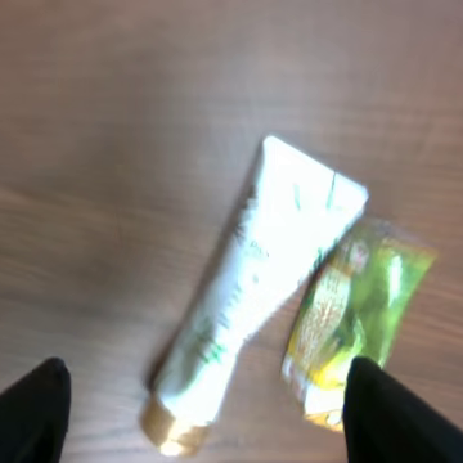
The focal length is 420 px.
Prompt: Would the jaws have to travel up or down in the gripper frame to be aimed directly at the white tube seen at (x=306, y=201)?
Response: For pointing at the white tube seen at (x=306, y=201), the required vertical shift in the gripper's frame is down.

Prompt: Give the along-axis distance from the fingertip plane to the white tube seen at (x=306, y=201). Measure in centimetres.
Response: The white tube seen at (x=306, y=201) is 16.2 cm ahead.

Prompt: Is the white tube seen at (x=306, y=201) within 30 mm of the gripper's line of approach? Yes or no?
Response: no

